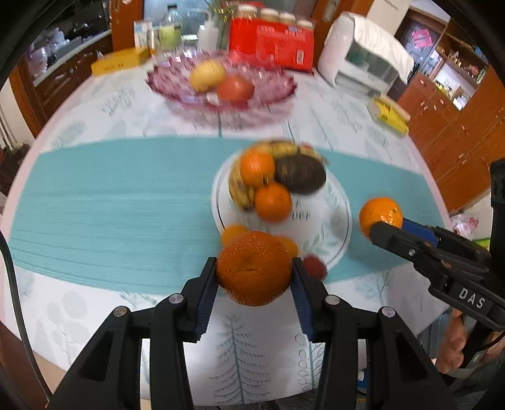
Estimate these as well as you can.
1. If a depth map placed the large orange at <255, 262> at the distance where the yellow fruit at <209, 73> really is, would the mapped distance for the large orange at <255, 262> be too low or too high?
Too high.
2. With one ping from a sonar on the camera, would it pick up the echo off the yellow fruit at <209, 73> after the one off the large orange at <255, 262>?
Yes.
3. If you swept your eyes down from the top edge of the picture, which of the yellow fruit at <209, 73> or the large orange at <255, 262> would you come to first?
The yellow fruit.
